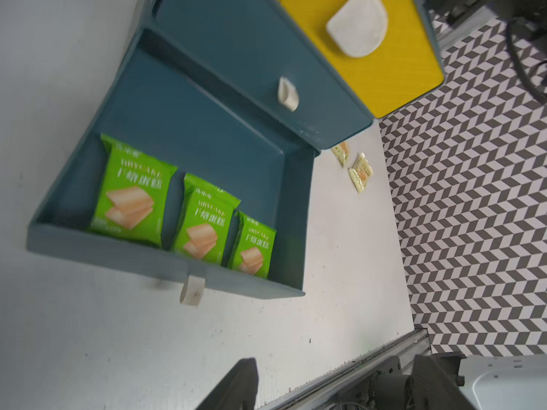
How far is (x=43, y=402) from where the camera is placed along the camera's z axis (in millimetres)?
168

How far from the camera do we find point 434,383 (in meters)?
0.06

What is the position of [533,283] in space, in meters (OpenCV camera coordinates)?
(0.573, 0.161, 0.446)

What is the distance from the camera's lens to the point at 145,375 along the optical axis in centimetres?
20.3

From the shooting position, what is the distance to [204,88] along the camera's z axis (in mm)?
278

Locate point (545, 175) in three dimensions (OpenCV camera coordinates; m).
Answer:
(0.606, -0.064, 0.456)

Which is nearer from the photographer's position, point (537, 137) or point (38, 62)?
point (38, 62)

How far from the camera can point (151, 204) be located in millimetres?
221

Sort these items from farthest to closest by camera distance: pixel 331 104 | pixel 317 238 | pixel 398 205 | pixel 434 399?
pixel 398 205 > pixel 317 238 > pixel 331 104 > pixel 434 399

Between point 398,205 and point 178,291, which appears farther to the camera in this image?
point 398,205

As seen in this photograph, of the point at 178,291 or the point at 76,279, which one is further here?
the point at 178,291

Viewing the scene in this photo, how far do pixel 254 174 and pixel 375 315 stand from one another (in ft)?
1.26

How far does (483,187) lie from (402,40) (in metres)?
0.57

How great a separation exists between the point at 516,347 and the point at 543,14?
0.61 metres

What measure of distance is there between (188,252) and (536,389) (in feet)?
1.18

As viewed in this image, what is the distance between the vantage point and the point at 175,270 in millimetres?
201

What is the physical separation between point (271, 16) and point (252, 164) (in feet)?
0.52

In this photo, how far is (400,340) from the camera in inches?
19.64

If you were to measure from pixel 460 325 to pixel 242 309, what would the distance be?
589 millimetres

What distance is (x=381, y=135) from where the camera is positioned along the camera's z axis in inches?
29.86

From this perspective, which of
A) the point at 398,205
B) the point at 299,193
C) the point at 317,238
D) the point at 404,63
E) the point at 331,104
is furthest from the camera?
the point at 398,205

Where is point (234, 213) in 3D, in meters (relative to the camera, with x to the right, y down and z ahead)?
(-0.040, 0.010, 0.277)

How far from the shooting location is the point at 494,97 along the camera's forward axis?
0.55 m
